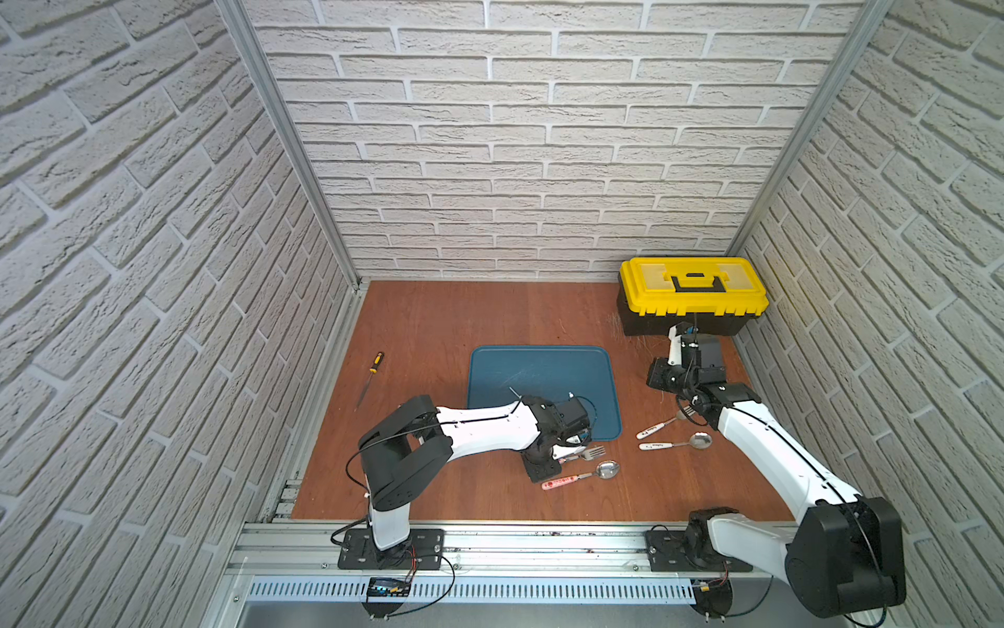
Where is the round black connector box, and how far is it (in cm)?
(717, 595), 72.2 cm
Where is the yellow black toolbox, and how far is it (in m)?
(655, 295), 0.972 m
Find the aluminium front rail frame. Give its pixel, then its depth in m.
(492, 575), 0.734 m
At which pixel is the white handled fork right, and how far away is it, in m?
(641, 435), 0.902 m
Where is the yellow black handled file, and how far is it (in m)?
(377, 360), 1.031 m
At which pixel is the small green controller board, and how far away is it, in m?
(376, 586), 0.737 m
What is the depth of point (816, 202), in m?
0.851
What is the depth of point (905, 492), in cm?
65.5
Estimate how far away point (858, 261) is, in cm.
74.0
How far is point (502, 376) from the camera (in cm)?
100.3
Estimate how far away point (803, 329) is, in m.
0.886
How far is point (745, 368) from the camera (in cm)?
108.9
